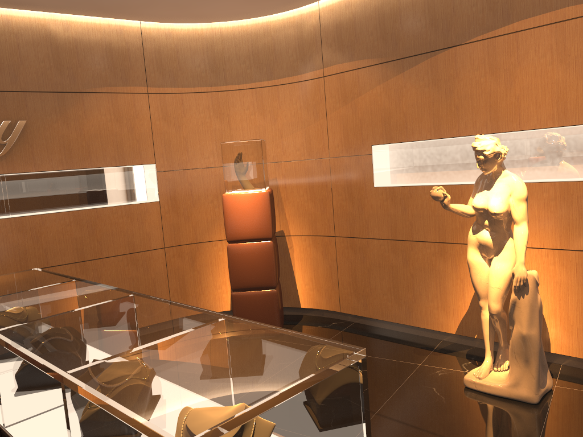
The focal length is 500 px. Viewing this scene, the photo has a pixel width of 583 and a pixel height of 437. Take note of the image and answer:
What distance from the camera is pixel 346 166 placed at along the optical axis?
5138 millimetres

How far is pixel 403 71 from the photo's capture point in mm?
4545

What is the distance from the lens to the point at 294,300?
577 centimetres

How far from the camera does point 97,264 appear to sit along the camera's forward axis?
5.13 meters

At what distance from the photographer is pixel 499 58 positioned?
3.95 m

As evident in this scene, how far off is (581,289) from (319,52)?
3.25 metres

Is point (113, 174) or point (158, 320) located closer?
point (158, 320)

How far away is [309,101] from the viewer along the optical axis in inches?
211

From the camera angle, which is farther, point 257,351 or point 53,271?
point 53,271

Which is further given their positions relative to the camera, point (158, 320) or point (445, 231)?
point (445, 231)

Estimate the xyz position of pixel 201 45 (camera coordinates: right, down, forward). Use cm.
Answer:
(-98, -190, 553)

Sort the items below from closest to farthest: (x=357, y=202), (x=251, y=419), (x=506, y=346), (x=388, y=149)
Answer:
1. (x=251, y=419)
2. (x=506, y=346)
3. (x=388, y=149)
4. (x=357, y=202)

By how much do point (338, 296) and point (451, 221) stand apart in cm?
159

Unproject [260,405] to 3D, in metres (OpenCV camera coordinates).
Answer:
(-0.07, 0.41, 1.11)

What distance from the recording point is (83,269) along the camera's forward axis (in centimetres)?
506

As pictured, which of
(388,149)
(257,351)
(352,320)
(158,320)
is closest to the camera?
(257,351)

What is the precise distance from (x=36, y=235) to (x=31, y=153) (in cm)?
77

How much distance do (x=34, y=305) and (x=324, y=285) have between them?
3.70 metres

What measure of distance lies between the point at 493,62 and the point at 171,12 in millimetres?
3057

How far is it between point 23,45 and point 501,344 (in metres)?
4.87

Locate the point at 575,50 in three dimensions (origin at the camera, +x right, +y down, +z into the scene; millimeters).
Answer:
(2013, -1193, 3580)

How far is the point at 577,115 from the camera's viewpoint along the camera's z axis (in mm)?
3629

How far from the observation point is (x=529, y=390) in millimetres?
3411
